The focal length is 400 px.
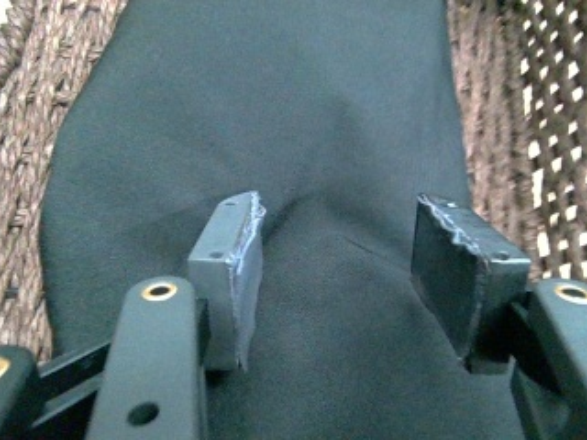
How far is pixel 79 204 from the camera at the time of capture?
0.143m

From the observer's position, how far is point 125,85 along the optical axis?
0.511 feet

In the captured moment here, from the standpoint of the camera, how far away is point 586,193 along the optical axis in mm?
168

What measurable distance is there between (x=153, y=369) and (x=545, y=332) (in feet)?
0.198

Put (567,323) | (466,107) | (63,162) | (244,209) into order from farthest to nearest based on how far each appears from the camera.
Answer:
(466,107) > (63,162) > (244,209) > (567,323)

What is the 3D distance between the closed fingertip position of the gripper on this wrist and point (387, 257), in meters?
0.054

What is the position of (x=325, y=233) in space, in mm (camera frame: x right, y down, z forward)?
(13, 6, 159)

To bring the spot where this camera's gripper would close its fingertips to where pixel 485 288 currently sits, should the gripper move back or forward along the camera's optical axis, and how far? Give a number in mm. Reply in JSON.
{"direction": "back", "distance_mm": 38}

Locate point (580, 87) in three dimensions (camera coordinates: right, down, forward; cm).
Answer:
(13.2, -6.1, 18.0)

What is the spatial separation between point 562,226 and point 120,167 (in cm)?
19.1

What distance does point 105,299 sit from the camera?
0.130m

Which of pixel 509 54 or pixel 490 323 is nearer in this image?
pixel 490 323

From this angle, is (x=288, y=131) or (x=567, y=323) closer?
(x=567, y=323)

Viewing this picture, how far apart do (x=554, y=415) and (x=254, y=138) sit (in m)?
0.130

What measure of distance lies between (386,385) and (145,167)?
4.73 inches

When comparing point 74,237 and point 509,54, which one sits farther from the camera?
point 509,54

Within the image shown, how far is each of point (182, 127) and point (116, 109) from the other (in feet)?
0.085

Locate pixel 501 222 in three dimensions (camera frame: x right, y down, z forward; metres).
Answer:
(0.106, 0.001, 0.200)

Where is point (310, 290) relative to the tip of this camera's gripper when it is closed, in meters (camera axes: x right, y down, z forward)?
(-0.005, 0.020, 0.039)

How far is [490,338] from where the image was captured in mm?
79

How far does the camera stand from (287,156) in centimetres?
16.0

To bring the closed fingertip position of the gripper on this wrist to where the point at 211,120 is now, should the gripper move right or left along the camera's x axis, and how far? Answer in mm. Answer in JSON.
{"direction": "left", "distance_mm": 43}

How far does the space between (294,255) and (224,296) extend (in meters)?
0.077

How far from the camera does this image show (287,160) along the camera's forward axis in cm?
16.0

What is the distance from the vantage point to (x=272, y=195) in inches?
6.20

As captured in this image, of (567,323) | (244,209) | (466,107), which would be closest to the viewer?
(567,323)

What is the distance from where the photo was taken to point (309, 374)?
0.472 ft
